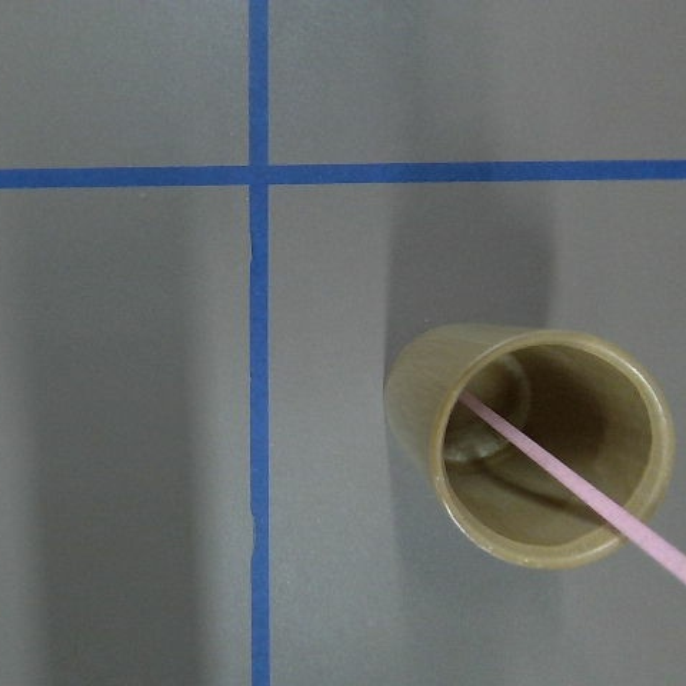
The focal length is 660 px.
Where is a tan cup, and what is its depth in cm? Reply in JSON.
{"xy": [579, 396], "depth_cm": 28.4}
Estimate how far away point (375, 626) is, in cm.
36.2
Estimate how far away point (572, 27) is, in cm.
33.9
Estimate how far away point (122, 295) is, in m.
0.355
